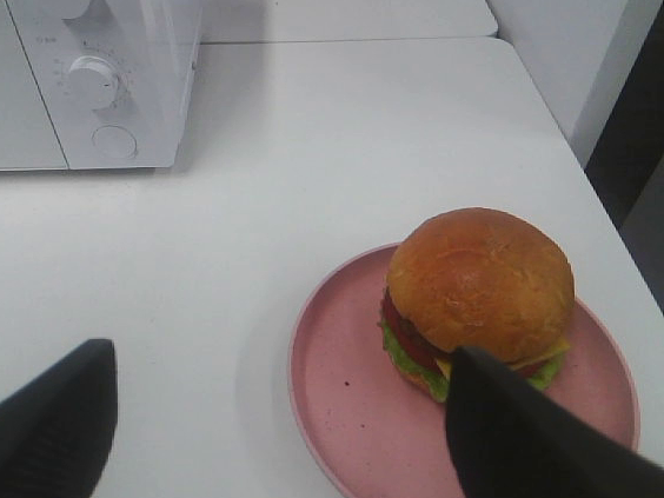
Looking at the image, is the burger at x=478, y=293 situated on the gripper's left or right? My answer: right.
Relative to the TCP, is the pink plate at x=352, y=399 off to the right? Yep
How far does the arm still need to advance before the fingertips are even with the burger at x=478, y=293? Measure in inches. 7.3 in in the pointing direction.
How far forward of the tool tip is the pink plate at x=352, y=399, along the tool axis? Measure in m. 0.208 m more.
